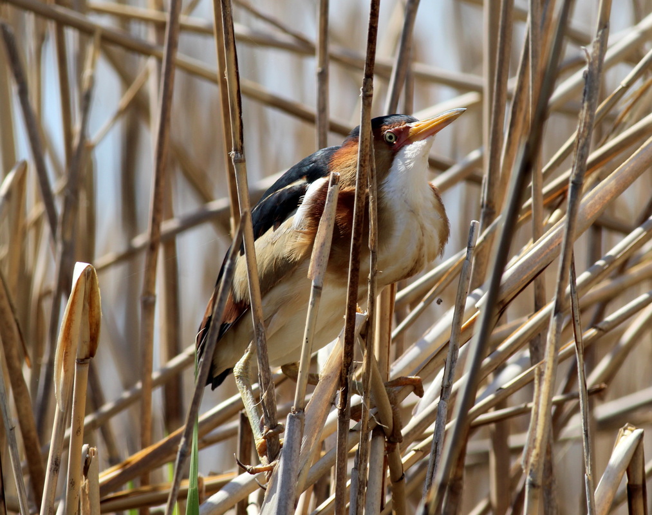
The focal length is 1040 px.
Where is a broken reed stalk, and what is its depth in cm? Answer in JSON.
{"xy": [451, 359], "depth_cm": 65.6}
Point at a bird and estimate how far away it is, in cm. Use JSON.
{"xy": [298, 232], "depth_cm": 82.5}
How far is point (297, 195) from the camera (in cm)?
85.3
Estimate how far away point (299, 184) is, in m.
0.858
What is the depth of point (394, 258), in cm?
80.9
